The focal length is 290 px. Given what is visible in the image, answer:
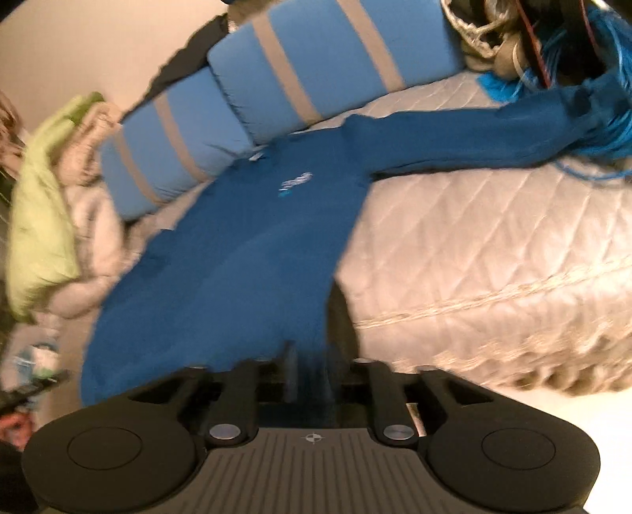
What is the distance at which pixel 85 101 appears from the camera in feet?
1.742

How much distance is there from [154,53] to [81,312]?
2.207 ft

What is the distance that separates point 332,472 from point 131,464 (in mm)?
38

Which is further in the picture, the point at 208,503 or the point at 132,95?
the point at 132,95

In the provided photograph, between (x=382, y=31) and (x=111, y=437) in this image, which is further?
(x=382, y=31)

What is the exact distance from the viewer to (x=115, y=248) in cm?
47.6

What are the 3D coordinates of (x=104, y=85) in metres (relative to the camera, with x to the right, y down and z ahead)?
(-0.565, -0.525, 0.531)

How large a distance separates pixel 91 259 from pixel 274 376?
564 mm

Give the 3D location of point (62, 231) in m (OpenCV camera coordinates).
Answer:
(-0.502, -0.092, 0.435)

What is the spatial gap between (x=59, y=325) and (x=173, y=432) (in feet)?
2.203

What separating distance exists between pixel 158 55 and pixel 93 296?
62.9 cm

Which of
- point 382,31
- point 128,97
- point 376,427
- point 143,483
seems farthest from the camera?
point 128,97

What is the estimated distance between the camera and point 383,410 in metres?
0.065

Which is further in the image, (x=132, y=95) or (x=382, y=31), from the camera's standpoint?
(x=132, y=95)

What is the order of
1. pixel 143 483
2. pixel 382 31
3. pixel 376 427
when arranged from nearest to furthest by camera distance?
pixel 143 483 → pixel 376 427 → pixel 382 31

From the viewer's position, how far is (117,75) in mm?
529

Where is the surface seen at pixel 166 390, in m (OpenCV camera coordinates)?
(-0.042, 0.033, 0.074)

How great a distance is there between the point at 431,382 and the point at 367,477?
41 millimetres

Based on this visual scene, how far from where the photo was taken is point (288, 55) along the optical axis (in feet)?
1.403

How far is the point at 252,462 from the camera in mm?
47

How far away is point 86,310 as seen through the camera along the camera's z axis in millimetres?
489

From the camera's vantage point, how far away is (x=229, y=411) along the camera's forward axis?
0.211ft

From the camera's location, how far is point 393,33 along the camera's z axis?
1.334 feet
